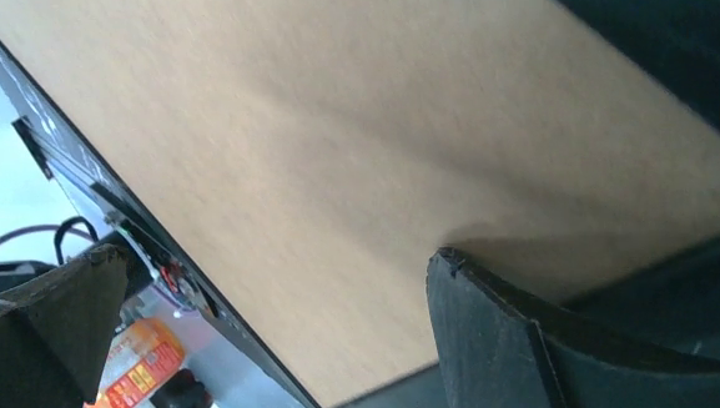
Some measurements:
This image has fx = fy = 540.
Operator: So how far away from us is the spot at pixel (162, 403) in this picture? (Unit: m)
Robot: Roughly 0.833 m.
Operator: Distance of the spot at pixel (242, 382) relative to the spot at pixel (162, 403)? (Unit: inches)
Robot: Around 13.2 in.
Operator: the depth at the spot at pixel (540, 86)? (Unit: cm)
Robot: Estimated at 10.9 cm.
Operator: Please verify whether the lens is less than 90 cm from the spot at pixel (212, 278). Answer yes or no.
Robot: yes
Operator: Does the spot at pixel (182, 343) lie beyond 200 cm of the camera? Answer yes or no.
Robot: no
